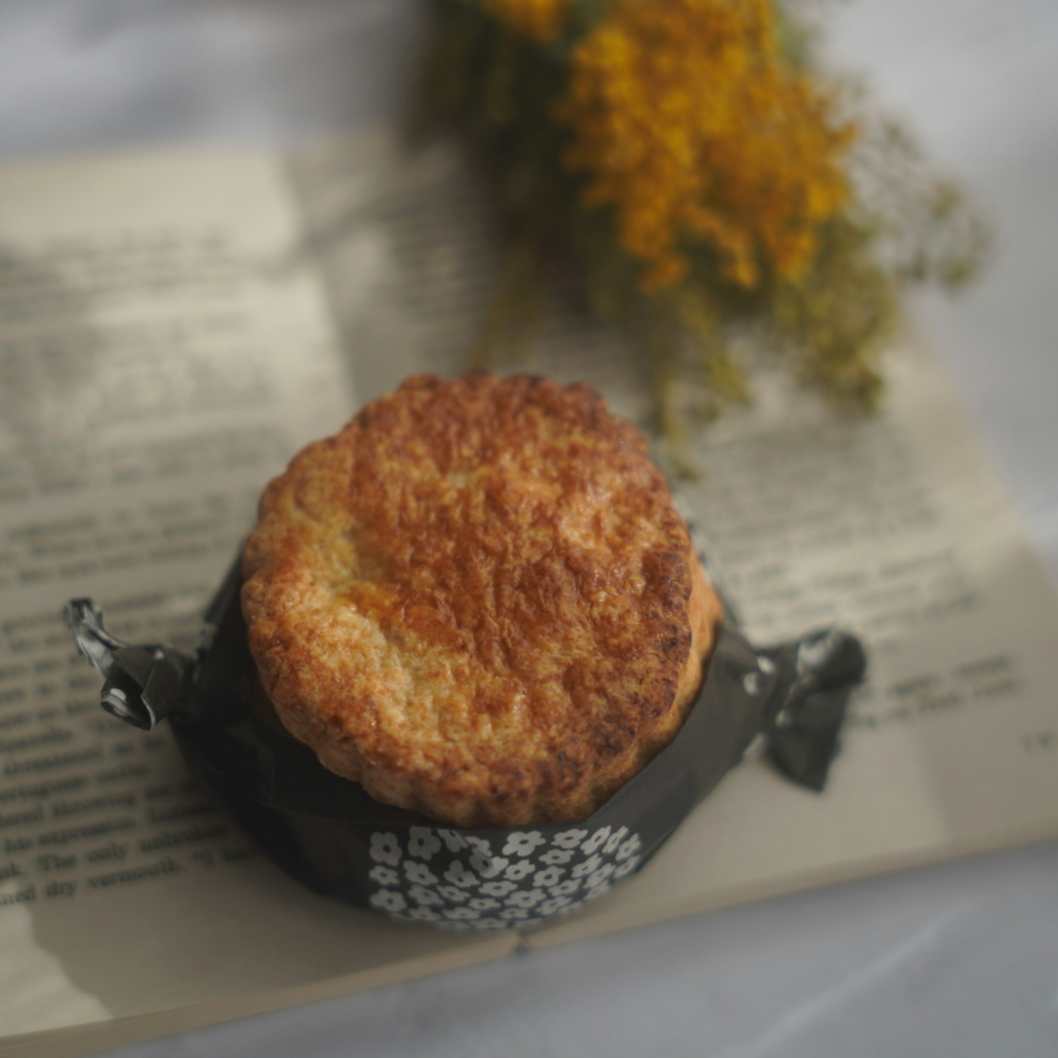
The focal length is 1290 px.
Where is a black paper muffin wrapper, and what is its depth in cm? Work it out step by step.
Pixel: (442, 851)
Edge pixels: (106, 705), (821, 781)
Apparent span = sqrt((821 - 106)**2 + (781 - 705)**2) = 719 px
Actual span ~ 10.2 cm
Distance = focal length * actual span / apparent span = 1290 * 10.2 / 719 = 18.3 cm
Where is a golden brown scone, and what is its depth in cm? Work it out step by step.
Pixel: (476, 602)
Edge pixels: (263, 502), (695, 692)
Apparent span = sqrt((695 - 263)**2 + (692 - 502)**2) = 472 px
Actual span ~ 6.3 cm
Distance = focal length * actual span / apparent span = 1290 * 6.3 / 472 = 17.2 cm
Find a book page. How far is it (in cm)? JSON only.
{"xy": [788, 572], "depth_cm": 23.8}
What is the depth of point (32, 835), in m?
0.203
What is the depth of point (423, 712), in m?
0.166
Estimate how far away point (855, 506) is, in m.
0.247
